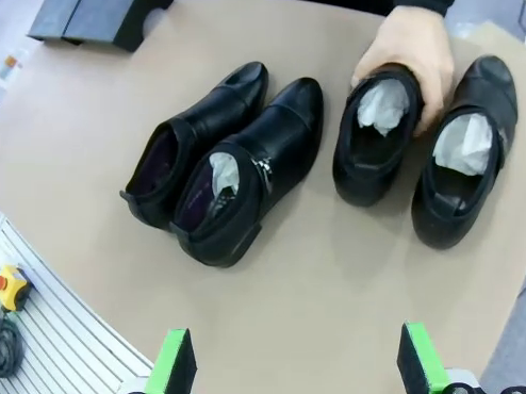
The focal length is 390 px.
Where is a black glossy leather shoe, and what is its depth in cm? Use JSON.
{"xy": [256, 165], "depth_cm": 40.7}
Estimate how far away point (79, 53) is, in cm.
74.0
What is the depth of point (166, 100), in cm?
59.3
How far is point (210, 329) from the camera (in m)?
0.453
